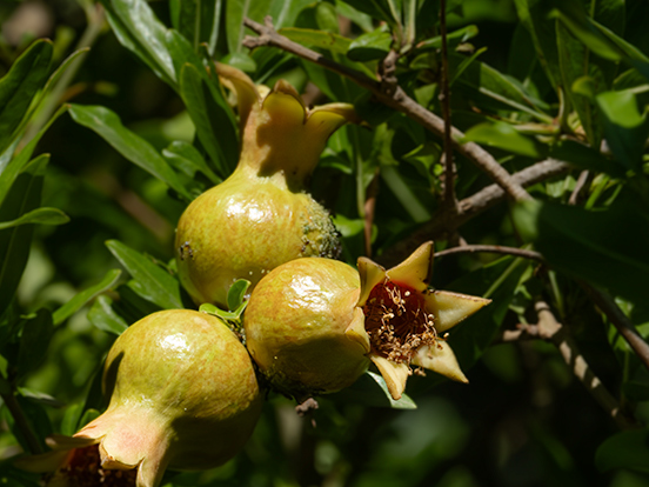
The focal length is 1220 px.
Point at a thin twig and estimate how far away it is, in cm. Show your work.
Position in the image: (388, 99)
Edge pixels: (245, 19), (529, 195)
Apparent size = √((529 − 245)² + (195 − 19)²) = 334 px
Actual size ≈ 9.6 cm
Depth = focal length × actual size / apparent size = 1220 × 9.6 / 334 = 35.1 cm
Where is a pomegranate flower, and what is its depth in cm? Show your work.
Position in the image: (410, 319)
Edge pixels: (399, 264), (421, 372)
Apparent size = √((421 − 399)² + (372 − 264)²) = 110 px
Actual size ≈ 2.9 cm
Depth = focal length × actual size / apparent size = 1220 × 2.9 / 110 = 32.2 cm
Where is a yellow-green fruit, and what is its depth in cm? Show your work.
Position in the image: (260, 195)
Edge pixels: (213, 304), (300, 99)
Apparent size = √((300 − 213)² + (304 − 99)²) = 223 px
Actual size ≈ 6.2 cm
Depth = focal length × actual size / apparent size = 1220 × 6.2 / 223 = 33.9 cm
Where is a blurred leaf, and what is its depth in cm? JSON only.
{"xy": [6, 249], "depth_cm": 37.1}
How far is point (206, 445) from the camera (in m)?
0.32
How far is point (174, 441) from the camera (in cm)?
32.1
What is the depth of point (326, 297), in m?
0.31
